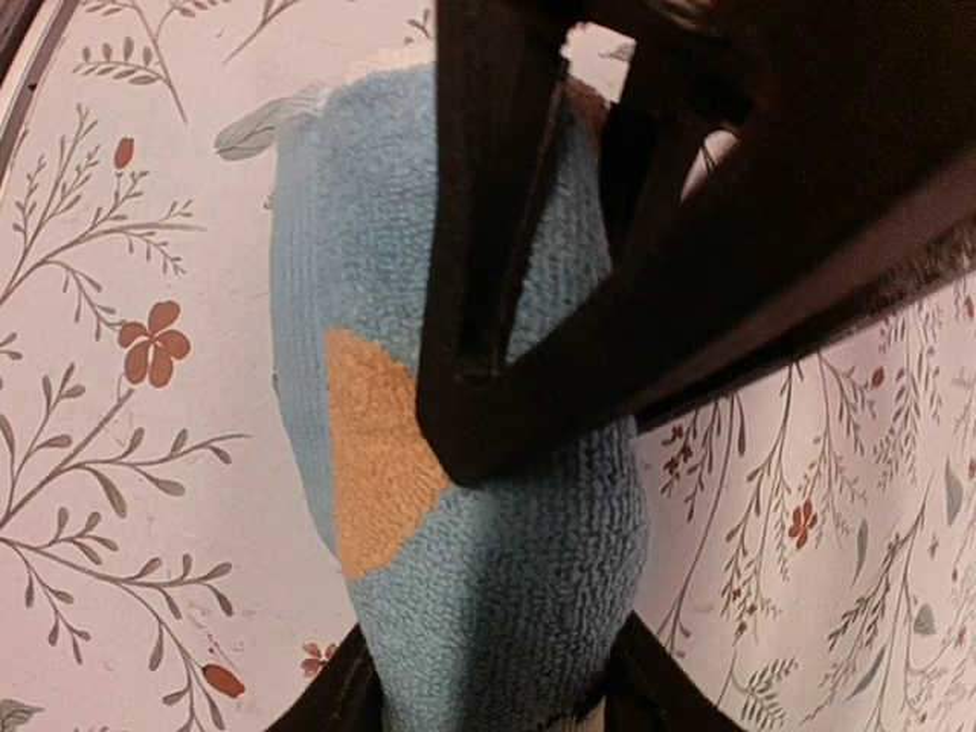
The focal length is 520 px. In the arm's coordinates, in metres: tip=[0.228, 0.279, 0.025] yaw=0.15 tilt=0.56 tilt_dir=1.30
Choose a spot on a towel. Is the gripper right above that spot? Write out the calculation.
Towel: pixel (493, 593)
Where the gripper would land: (497, 628)
Error right in the image ≈ -0.008 m
Error up in the image ≈ 0.020 m
Image right, in the arm's axes = (cos(yaw), sin(yaw)) = (cos(0.15), sin(0.15)) = (0.989, 0.149)
Image up, in the arm's axes = (-sin(yaw), cos(yaw)) = (-0.149, 0.989)
Move = error right × image right + error up × image up = -0.008 × (0.989, 0.149) + 0.020 × (-0.149, 0.989) = (-0.011, 0.019) m
Target = tip + move = (0.228, 0.279) + (-0.011, 0.019) = (0.217, 0.298) m
Distance to move = √((-0.011)² + 0.019²) = 0.022 m
Lined up (within 0.02 m)? 0.022 ≥ 0.02, so no
